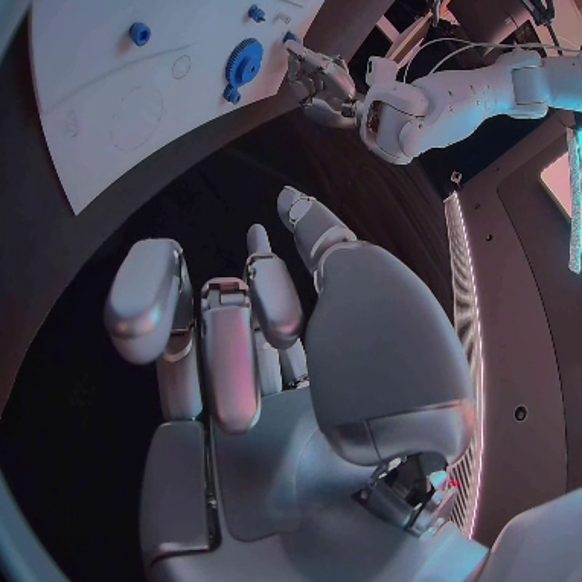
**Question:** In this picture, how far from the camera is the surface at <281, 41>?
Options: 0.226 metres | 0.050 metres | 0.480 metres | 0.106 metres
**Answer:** 0.226 metres

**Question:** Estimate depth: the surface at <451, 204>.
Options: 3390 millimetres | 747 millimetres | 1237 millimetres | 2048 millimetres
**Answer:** 2048 millimetres

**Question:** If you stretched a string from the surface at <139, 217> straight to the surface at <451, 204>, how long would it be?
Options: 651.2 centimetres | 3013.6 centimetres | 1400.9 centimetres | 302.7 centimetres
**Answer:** 302.7 centimetres

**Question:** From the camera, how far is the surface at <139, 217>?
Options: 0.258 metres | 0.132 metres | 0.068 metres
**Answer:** 0.258 metres

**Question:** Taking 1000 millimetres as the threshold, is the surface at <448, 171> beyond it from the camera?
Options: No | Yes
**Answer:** Yes

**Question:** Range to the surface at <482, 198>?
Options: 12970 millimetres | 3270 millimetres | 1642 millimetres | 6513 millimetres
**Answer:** 1642 millimetres

